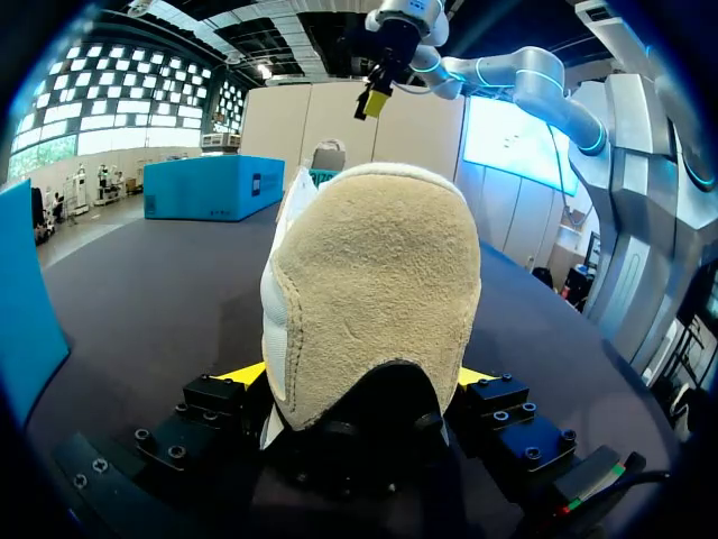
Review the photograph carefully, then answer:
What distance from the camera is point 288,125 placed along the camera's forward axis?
2122mm

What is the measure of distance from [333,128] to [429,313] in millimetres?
2530

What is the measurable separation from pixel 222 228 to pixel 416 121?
7.021 ft

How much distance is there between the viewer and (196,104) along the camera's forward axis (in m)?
3.49

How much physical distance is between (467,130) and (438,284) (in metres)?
2.26

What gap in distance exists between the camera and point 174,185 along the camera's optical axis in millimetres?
387

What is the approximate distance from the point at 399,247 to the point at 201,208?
0.52 metres

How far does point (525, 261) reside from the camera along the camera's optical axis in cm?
232.3

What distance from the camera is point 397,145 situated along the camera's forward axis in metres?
1.98

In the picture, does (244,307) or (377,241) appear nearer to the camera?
(377,241)

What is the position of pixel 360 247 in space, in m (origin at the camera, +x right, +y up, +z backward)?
(0.001, 0.007, -0.062)

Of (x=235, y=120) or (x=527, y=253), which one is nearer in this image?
(x=527, y=253)

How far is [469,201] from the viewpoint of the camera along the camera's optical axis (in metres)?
2.07

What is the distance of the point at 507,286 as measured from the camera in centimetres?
33.1

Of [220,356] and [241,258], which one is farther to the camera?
[241,258]

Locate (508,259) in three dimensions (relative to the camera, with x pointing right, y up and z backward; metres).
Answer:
(0.367, 0.037, -0.489)

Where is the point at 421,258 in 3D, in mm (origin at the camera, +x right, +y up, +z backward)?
(18, 4, -63)

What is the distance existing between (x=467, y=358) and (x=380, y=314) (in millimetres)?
148

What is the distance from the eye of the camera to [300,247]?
0.215 feet

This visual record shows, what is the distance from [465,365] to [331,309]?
0.15 meters

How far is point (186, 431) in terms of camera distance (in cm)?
4.7

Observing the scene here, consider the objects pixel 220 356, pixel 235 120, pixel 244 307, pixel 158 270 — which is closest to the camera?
pixel 220 356

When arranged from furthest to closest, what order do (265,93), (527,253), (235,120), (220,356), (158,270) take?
(235,120) → (527,253) → (265,93) → (158,270) → (220,356)
